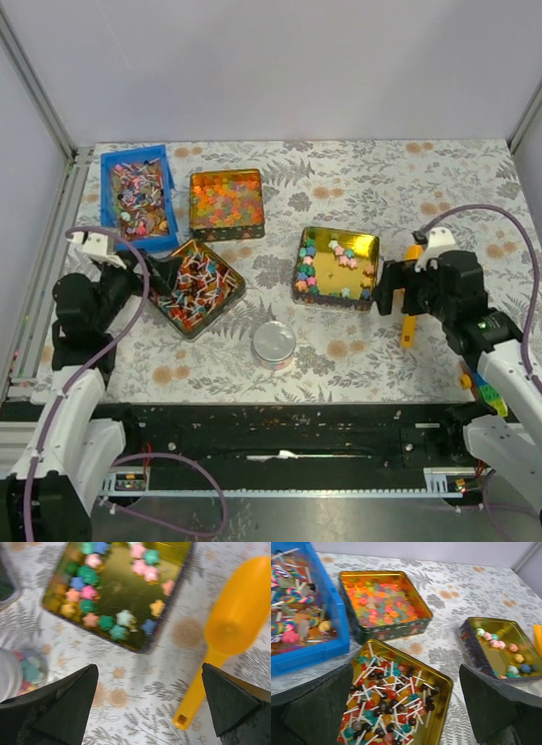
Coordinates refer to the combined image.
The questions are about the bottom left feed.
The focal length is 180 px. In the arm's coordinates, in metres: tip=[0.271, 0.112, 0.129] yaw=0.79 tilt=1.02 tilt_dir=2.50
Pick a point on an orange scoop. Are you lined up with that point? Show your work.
Orange scoop: at (240, 609)
Where the gripper would land if lowered straight down: (168, 668)
Offset right in the image ≈ 0.094 m
Offset up in the image ≈ 0.070 m
Image right, in the arm's axes = (cos(yaw), sin(yaw)) = (cos(0.79), sin(0.79)) = (0.704, 0.710)
Image up, in the arm's axes = (-sin(yaw), cos(yaw)) = (-0.710, 0.704)
Move = offset right × image right + offset up × image up = 0.094 × (0.704, 0.710) + 0.070 × (-0.710, 0.704) = (0.016, 0.116) m
Target = tip + move = (0.271, 0.112) + (0.016, 0.116) = (0.287, 0.228) m
Length of the move = √(0.016² + 0.116²) = 0.117 m
Lined up (within 0.02 m)? 0.117 ≥ 0.02, so no
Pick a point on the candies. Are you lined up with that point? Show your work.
Candies: at (86, 606)
Where the gripper would land if lowered straight down: (168, 668)
Offset right in the image ≈ -0.125 m
Offset up in the image ≈ 0.097 m
Image right, in the arm's axes = (cos(yaw), sin(yaw)) = (cos(0.79), sin(0.79)) = (0.704, 0.710)
Image up, in the arm's axes = (-sin(yaw), cos(yaw)) = (-0.710, 0.704)
Move = offset right × image right + offset up × image up = -0.125 × (0.704, 0.710) + 0.097 × (-0.710, 0.704) = (-0.157, -0.020) m
Target = tip + move = (0.271, 0.112) + (-0.157, -0.020) = (0.114, 0.092) m
Length of the move = √((-0.157)² + (-0.020)²) = 0.158 m
Lined up (within 0.02 m)? 0.158 ≥ 0.02, so no
